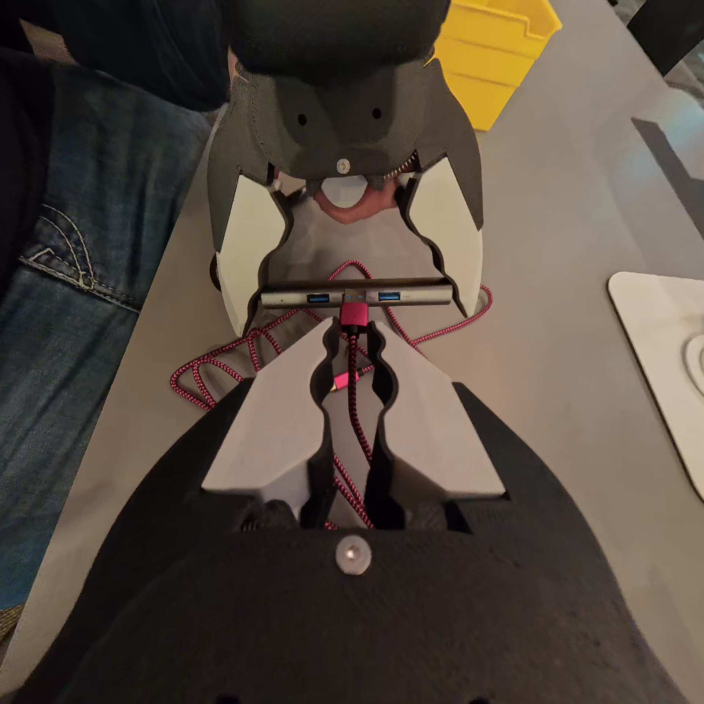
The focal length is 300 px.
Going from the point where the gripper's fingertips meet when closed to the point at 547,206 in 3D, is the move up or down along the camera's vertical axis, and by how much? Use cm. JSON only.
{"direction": "up", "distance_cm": 15.0}

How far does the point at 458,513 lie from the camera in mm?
60

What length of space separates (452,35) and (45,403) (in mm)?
478

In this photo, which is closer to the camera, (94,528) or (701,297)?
(94,528)

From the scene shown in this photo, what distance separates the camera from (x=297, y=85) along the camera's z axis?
0.382 feet

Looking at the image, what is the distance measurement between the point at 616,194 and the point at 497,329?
11.59 inches

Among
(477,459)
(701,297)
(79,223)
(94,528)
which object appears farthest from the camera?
(701,297)

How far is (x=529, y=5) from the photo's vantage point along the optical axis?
32.5 centimetres

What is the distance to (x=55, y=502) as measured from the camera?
20.6cm

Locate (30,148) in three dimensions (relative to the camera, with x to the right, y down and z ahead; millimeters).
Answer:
(-232, -147, 213)

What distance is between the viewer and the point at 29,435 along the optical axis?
206mm

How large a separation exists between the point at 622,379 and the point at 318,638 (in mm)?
318

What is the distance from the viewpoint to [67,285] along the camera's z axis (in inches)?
8.74

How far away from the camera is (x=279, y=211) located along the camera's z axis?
0.472ft

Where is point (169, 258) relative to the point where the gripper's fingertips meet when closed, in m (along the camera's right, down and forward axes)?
(-0.143, -0.058, 0.078)

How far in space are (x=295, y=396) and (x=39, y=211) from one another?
0.893ft

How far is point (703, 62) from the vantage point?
268.7cm

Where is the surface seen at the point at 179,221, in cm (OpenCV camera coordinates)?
(-14.3, -10.8, 24.6)

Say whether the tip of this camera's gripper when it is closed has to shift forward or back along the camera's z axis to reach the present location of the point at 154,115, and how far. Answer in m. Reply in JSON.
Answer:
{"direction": "forward", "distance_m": 0.134}

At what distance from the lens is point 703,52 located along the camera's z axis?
276.6cm

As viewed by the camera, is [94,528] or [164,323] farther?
[164,323]

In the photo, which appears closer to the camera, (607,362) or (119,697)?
(119,697)

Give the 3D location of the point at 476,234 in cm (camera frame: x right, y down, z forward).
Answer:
(6.5, -6.1, 15.4)

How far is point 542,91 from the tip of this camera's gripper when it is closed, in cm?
56.4

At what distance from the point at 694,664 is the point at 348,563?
28.1cm

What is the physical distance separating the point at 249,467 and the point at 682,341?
15.64 inches

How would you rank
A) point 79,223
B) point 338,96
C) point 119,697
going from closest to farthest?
1. point 119,697
2. point 338,96
3. point 79,223
